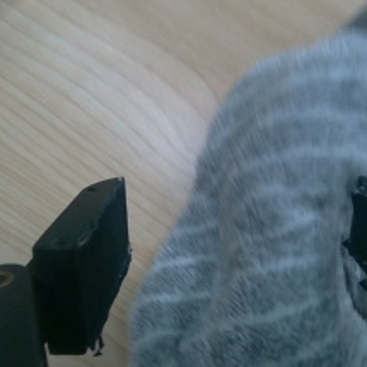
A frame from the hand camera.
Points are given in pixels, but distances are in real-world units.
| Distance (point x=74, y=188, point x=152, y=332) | 7 cm. |
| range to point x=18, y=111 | 19 cm. |
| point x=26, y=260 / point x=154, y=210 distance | 6 cm. |
